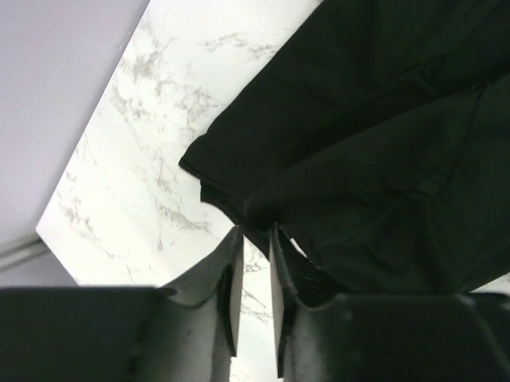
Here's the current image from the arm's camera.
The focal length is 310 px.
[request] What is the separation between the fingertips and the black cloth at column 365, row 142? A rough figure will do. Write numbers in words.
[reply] twelve centimetres
